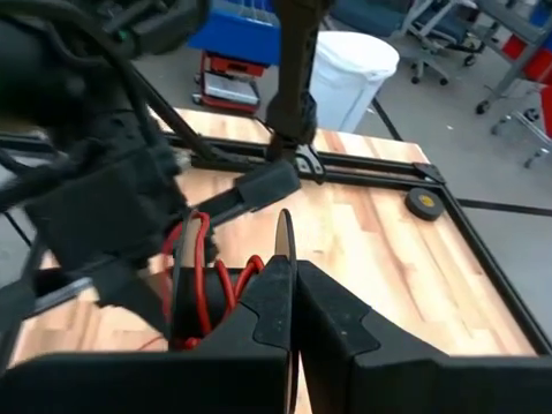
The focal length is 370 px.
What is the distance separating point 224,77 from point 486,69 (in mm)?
3303

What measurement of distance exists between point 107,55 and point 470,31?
3.984 m

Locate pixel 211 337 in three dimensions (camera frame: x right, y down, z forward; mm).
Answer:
(-11, 22, 61)

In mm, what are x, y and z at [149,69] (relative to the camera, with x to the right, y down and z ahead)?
(-779, -840, 2247)

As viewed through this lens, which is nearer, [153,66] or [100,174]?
[100,174]

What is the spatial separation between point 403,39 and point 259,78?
6.276ft

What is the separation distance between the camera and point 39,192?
156mm

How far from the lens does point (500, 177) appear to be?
2.594 meters

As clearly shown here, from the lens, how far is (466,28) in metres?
3.360

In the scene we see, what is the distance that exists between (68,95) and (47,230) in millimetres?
72

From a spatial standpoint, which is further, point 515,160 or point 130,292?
point 515,160

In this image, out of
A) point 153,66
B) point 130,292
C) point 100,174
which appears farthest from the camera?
point 153,66

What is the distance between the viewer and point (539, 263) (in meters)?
2.053

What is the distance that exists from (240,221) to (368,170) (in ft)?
1.121

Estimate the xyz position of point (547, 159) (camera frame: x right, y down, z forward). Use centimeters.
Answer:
(210.2, -36.6, 297.8)

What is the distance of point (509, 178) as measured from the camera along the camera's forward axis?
8.579 ft

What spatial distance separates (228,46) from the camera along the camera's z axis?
6.287 ft

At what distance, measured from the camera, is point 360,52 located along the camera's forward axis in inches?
68.67

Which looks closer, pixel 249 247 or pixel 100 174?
pixel 100 174

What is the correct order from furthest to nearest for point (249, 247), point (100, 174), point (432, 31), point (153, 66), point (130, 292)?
point (432, 31)
point (153, 66)
point (249, 247)
point (130, 292)
point (100, 174)

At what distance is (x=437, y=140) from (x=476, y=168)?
13.07 inches

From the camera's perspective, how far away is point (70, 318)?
424mm

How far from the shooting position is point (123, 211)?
14.4cm
